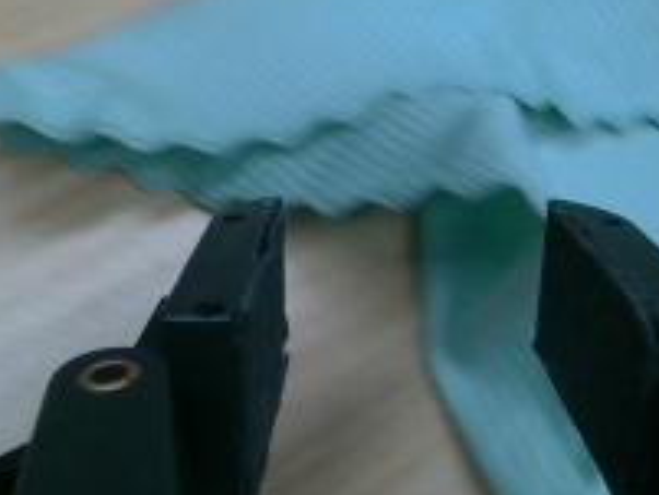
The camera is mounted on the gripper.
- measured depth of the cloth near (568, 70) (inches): 7
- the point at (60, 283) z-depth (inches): 5
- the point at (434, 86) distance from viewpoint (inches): 6
